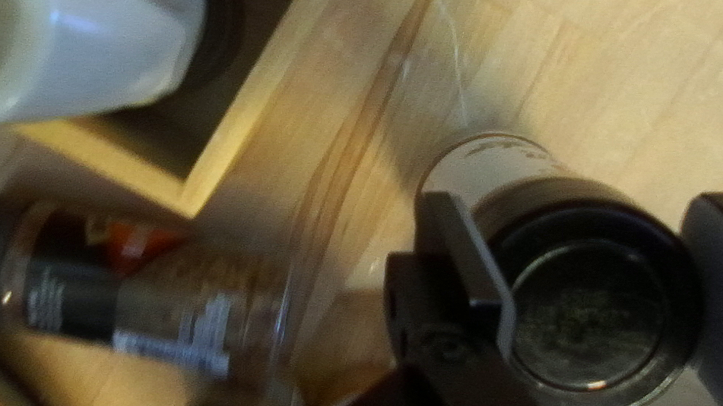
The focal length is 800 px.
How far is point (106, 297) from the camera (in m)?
0.24
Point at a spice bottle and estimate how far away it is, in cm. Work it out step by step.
Pixel: (47, 268)
Edges: (99, 341), (124, 219)
Size in the image = √((124 - 99)² + (341 - 219)²) = 125 px
Physical size ≈ 3.9 cm
Distance = focal length · physical size / size in the image = 800 · 3.9 / 125 = 25.0 cm
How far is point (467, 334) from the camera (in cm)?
11.8
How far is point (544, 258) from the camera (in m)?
0.15
